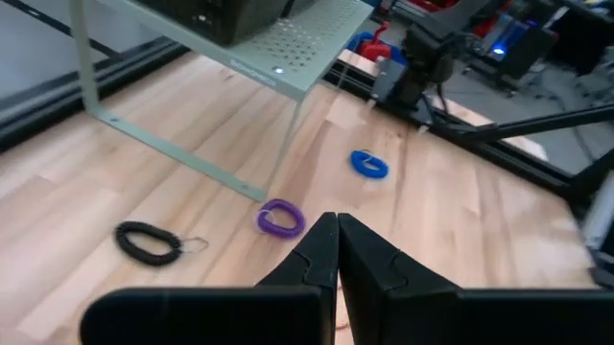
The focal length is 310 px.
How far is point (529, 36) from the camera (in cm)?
300.2
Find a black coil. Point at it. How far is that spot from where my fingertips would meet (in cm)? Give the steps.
Where the fingertips would meet: at (338, 229), depth ≈ 11.0 cm
Black coil: at (139, 254), depth ≈ 26.4 cm
Forward = object depth - fingertip depth = 26.4 - 11.0 = 15.4 cm
Right of the fingertips ≈ -15.5 cm
Down from the fingertips ≈ 4.9 cm
Straight-line distance = √(forward² + right² + down²) = √(15.4² + (-15.5)² + 4.9²) = 22.4 cm
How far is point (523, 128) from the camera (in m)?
0.53
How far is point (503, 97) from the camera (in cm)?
316.6
